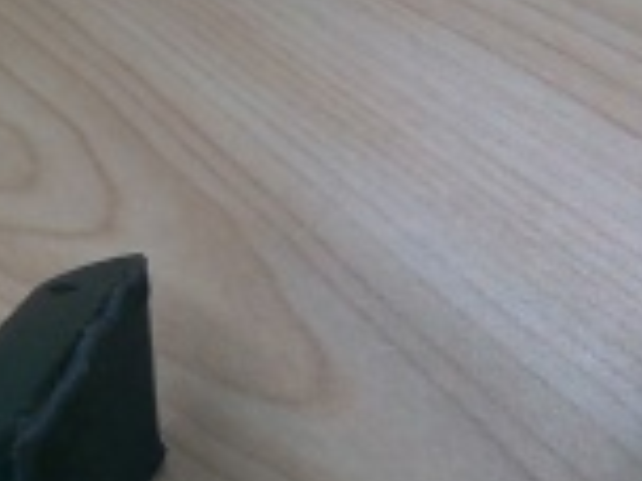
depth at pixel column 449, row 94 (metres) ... 0.134
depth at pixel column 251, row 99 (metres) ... 0.135
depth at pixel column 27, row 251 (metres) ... 0.124
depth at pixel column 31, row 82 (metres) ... 0.139
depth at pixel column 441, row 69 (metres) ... 0.137
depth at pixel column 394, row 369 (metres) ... 0.113
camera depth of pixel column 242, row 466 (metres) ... 0.108
